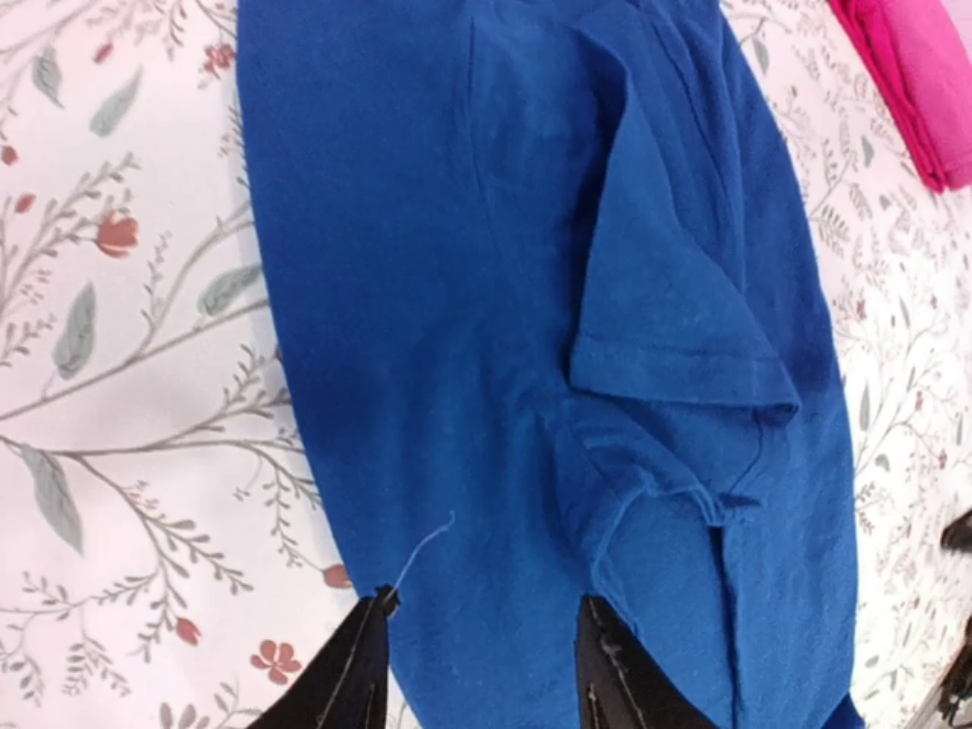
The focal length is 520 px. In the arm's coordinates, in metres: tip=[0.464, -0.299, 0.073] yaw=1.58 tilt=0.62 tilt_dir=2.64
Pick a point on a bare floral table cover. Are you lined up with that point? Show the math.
Bare floral table cover: pixel (173, 583)
Spot straight below the gripper: (414, 541)
Offset right in the picture: about -0.079 m
Offset up in the picture: about -0.017 m
Picture right, in the arm's axes = (cos(yaw), sin(yaw)) = (cos(1.58), sin(1.58)) = (-0.009, 1.000)
Picture up, in the arm's axes = (-sin(yaw), cos(yaw)) = (-1.000, -0.009)
Move = offset right * picture right + offset up * picture up = -0.079 * (-0.009, 1.000) + (-0.017) * (-1.000, -0.009) = (0.018, -0.079) m
New position = tip + move = (0.464, -0.299) + (0.018, -0.079) = (0.482, -0.378) m
Distance to move = sqrt(0.018^2 + (-0.079)^2) = 0.081 m
Lined up (within 0.02 m)? 0.081 >= 0.02, so no
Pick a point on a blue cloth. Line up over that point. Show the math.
Blue cloth: pixel (552, 318)
Spot straight below the gripper: (414, 541)
Offset right in the picture: about 0.046 m
Offset up in the picture: about 0.072 m
Picture right, in the arm's axes = (cos(yaw), sin(yaw)) = (cos(1.58), sin(1.58)) = (-0.009, 1.000)
Picture up, in the arm's axes = (-sin(yaw), cos(yaw)) = (-1.000, -0.009)
Move = offset right * picture right + offset up * picture up = 0.046 * (-0.009, 1.000) + 0.072 * (-1.000, -0.009) = (-0.072, 0.045) m
New position = tip + move = (0.464, -0.299) + (-0.072, 0.045) = (0.392, -0.254) m
Distance to move = sqrt((-0.072)^2 + 0.045^2) = 0.085 m
Already lined up (within 0.02 m)? 0.085 >= 0.02, so no
